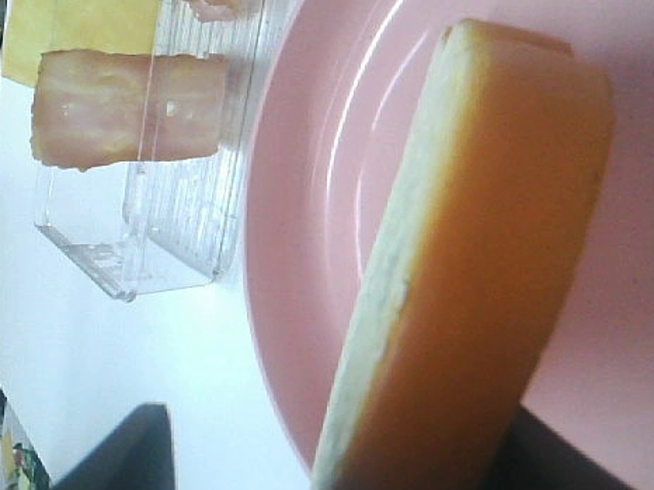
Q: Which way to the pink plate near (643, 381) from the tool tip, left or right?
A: right
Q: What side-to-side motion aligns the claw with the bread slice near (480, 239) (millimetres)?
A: right: 21 mm
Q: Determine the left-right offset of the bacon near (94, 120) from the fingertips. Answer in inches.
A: left: 3.1 in
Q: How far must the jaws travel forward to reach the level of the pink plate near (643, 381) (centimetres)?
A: 4.5 cm
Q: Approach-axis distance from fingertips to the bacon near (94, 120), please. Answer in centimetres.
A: 17.4 cm
